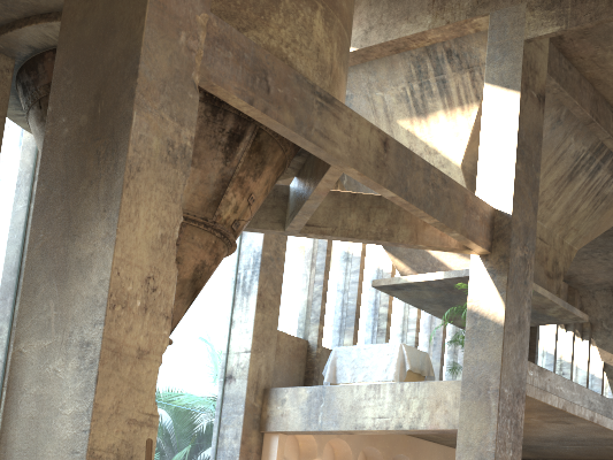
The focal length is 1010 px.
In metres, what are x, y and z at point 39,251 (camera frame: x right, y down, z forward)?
(-2.09, 0.19, 8.31)

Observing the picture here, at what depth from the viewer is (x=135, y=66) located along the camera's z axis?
26.9ft

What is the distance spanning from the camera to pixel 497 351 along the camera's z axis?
13246 mm

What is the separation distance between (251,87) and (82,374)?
3964 mm

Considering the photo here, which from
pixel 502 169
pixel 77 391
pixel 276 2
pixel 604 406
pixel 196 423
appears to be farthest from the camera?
pixel 196 423

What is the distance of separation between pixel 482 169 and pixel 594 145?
467cm

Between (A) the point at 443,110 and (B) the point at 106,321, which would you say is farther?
(A) the point at 443,110

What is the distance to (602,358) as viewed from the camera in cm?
2632

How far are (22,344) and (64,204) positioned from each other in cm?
114

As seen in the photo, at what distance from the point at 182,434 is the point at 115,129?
5093 cm

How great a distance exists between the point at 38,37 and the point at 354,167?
3494mm

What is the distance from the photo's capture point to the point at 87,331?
25.0 ft

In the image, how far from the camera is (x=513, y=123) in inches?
562

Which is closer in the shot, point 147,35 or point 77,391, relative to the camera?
point 77,391

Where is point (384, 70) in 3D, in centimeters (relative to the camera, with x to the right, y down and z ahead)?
(128, -252, 1689)

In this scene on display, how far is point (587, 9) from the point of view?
14.1 meters

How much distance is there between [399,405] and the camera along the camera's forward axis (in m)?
14.5

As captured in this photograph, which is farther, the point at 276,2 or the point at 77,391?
the point at 276,2

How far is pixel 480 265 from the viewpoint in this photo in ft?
45.5

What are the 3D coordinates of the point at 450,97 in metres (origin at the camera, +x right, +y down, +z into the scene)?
(2.27, -2.06, 16.32)

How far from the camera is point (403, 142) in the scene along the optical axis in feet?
56.1

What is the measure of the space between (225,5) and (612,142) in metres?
8.91

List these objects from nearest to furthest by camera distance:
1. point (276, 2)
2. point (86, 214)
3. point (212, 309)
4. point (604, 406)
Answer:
point (86, 214)
point (276, 2)
point (604, 406)
point (212, 309)
